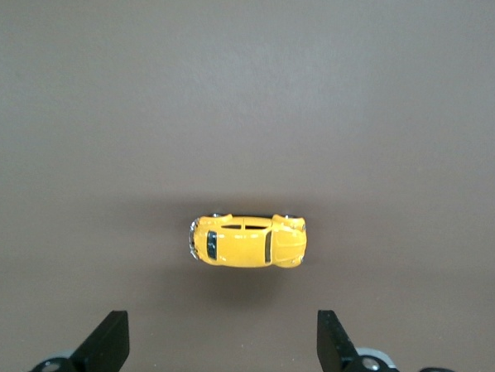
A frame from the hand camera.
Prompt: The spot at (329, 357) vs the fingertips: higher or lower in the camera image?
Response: lower

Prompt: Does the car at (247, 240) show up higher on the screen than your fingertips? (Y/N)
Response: Y

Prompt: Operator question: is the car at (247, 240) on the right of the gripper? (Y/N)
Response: Y

